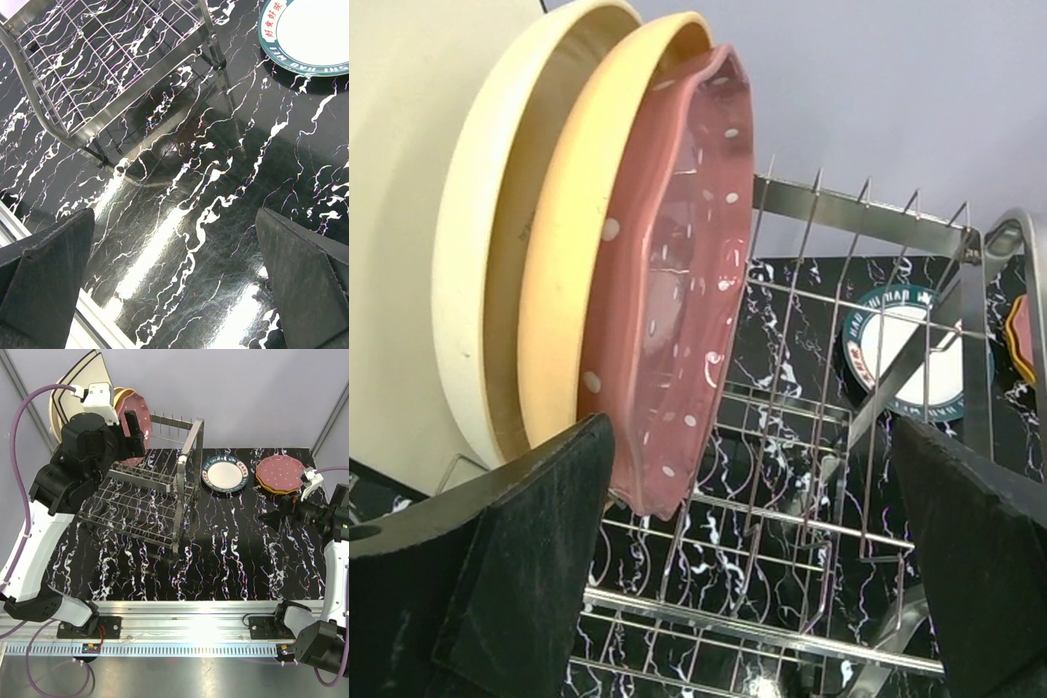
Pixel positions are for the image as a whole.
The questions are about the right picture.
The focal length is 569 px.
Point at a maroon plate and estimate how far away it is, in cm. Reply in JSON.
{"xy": [679, 275], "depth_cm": 29.2}
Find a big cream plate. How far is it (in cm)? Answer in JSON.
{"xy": [372, 218], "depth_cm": 19.1}
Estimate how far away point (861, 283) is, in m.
0.791
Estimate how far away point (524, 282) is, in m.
0.157
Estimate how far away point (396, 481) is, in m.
0.204
